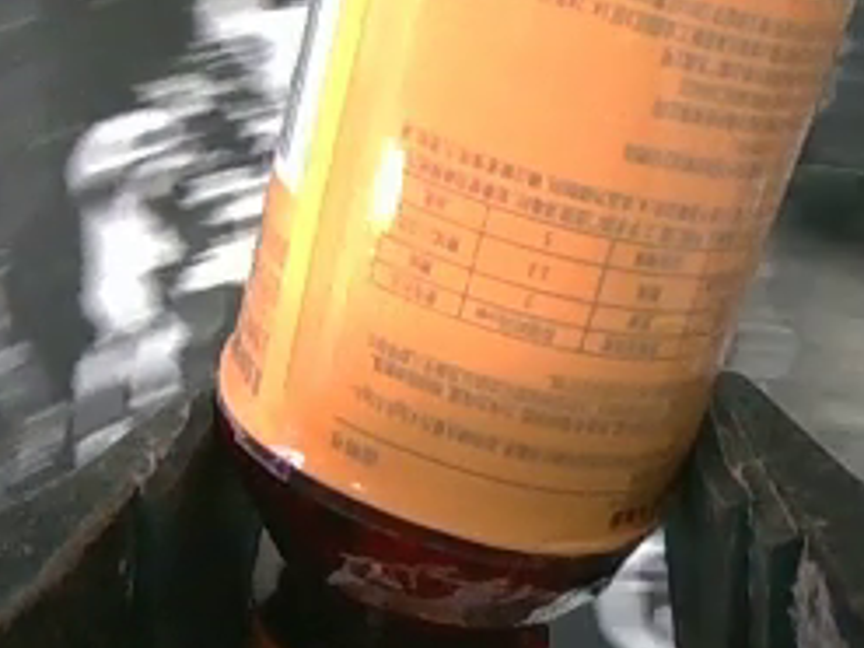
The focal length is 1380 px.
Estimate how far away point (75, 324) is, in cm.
32.2
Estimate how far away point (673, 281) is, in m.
0.107
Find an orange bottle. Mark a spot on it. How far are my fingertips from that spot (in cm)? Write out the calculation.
Where the fingertips would meet: at (469, 389), depth ≈ 14.9 cm
Orange bottle: at (568, 47), depth ≈ 9.8 cm
Ahead = object depth − fingertip depth = 9.8 − 14.9 = -5.1 cm
Right of the fingertips ≈ 1.0 cm
Down from the fingertips ≈ -3.0 cm
Total distance = √(ahead² + right² + down²) = √((-5.1)² + 1.0² + (-3.0)²) = 6.0 cm
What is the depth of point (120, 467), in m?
0.108
